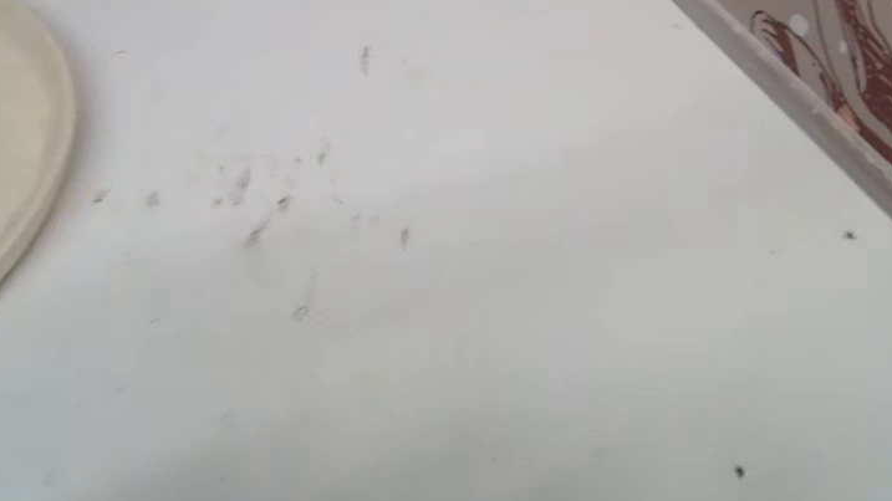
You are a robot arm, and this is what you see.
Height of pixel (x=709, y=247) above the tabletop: 0cm
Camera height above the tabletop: 19cm
